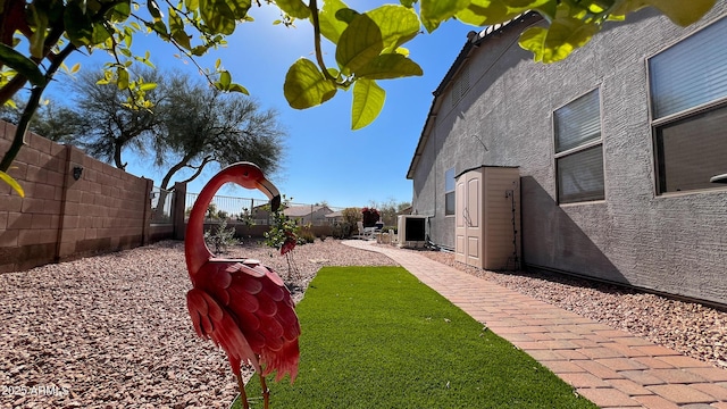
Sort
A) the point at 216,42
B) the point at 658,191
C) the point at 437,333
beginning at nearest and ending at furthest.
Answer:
the point at 216,42, the point at 437,333, the point at 658,191

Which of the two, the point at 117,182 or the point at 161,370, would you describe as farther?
the point at 117,182

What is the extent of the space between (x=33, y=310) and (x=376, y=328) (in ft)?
12.0

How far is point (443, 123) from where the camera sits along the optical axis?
12453 millimetres

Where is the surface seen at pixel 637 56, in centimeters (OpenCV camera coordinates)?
(363, -196, 426)

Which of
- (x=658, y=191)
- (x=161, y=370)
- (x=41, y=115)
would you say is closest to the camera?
(x=161, y=370)

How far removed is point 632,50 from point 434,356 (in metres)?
4.81

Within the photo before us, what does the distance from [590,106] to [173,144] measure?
1565cm

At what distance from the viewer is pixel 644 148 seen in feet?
13.5

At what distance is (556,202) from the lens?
583cm

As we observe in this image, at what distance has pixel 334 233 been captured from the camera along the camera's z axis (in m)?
19.2

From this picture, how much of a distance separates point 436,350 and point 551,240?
14.0ft

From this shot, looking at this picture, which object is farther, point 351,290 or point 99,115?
point 99,115

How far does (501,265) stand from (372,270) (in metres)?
2.76

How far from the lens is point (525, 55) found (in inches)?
276

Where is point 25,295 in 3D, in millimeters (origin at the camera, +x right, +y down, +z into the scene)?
(-4042, 1094, 3850)

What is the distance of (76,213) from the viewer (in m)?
6.17

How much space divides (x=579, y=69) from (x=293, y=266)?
694 cm

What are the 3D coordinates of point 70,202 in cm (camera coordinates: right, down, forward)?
(-542, -3, 597)

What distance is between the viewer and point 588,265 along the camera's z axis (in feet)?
16.5

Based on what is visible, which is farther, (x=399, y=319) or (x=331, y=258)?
(x=331, y=258)

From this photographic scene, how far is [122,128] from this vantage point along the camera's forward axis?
45.6 ft

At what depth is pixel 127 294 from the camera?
4.46 meters
